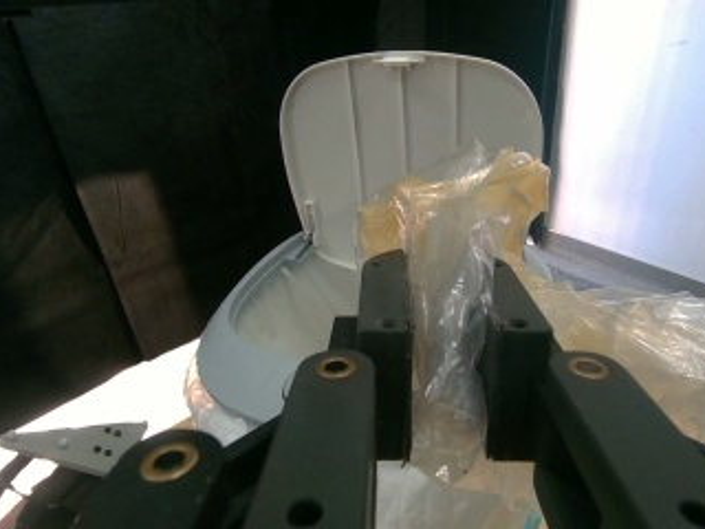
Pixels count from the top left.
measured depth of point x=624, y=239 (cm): 168
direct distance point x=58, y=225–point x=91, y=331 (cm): 28
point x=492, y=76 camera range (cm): 26
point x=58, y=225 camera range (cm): 108
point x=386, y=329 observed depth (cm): 8
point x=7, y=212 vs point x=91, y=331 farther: point x=91, y=331
